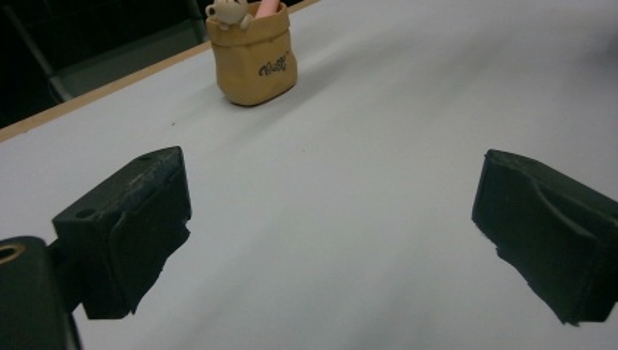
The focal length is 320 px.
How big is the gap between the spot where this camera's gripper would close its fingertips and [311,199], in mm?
102

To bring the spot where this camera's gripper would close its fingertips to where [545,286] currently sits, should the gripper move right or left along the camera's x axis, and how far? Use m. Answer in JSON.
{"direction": "right", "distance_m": 0.043}

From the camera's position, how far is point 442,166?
8.67 inches

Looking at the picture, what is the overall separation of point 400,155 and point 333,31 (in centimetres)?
30.3

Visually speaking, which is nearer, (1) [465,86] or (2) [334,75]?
(1) [465,86]

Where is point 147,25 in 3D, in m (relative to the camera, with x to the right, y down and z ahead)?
(-0.820, -0.762, 1.599)

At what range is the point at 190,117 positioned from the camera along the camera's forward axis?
0.32 m

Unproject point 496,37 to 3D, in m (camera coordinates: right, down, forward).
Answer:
(0.225, -0.166, 0.377)

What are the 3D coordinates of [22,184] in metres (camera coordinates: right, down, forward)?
(-0.243, 0.008, 0.266)

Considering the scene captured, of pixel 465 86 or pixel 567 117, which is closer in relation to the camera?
pixel 567 117

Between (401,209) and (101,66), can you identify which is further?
(101,66)

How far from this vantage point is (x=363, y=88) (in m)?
0.32

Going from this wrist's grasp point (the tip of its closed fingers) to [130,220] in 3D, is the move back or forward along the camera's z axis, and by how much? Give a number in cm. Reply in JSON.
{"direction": "back", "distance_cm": 4.0}

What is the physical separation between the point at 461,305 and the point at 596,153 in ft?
0.52

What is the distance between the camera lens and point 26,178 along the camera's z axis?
272 millimetres

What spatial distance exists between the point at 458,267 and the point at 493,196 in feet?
0.31

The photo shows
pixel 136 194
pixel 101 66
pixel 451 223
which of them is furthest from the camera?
pixel 101 66

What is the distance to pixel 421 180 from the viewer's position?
21.3 cm

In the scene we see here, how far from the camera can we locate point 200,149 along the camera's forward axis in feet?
0.90

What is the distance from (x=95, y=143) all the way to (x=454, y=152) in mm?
321

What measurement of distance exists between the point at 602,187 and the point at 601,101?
0.373 ft

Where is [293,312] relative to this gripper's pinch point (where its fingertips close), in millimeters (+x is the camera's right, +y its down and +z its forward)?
(-17, 65, 43)

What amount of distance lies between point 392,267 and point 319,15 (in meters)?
0.49

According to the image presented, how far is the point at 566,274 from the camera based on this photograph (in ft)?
0.21

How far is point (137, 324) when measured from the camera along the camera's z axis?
0.16 meters

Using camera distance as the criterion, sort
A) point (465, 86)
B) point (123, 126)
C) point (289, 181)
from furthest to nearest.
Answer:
point (123, 126)
point (465, 86)
point (289, 181)

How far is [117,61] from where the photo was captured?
153.6 cm
